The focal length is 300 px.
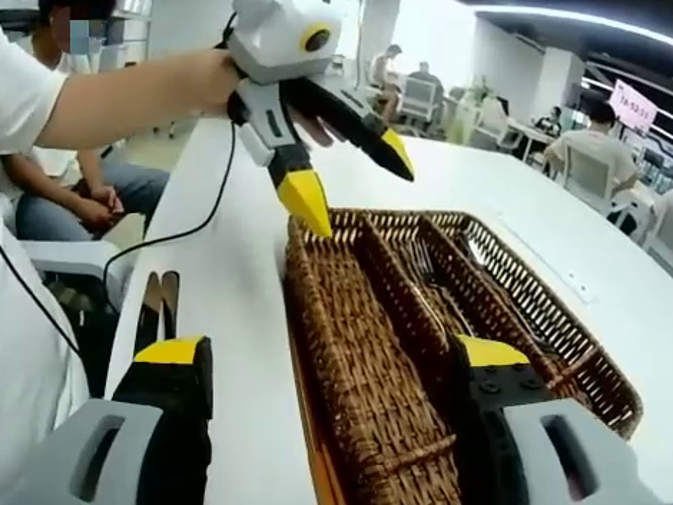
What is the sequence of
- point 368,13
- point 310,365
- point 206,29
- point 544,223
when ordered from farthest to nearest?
point 368,13, point 206,29, point 544,223, point 310,365

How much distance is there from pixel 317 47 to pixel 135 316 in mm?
261

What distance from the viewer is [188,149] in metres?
0.53

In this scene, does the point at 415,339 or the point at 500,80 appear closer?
the point at 415,339

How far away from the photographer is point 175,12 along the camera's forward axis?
7.479 ft

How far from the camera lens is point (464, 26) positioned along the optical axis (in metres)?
3.37

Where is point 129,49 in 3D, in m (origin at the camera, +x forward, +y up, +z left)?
(1.983, 1.959, 2.074)

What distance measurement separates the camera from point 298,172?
0.619ft

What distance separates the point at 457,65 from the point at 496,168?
404.6 centimetres

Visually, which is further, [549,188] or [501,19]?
[501,19]

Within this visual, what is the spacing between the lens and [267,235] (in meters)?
0.35

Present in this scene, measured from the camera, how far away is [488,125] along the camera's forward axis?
2853mm

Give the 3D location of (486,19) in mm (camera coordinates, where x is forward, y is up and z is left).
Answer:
(3306, 3579, -2460)

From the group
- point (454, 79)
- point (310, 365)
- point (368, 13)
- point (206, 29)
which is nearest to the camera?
point (310, 365)

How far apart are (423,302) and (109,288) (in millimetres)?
428

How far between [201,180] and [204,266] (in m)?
0.21

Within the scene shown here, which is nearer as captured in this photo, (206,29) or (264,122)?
(264,122)

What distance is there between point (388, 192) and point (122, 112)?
1.418 feet

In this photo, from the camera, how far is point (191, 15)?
236.9 cm

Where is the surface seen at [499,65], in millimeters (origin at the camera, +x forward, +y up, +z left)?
(3781, 2982, -2752)

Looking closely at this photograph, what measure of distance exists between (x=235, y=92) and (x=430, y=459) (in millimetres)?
305

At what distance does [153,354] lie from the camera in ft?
0.28

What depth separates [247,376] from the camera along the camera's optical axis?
0.20m
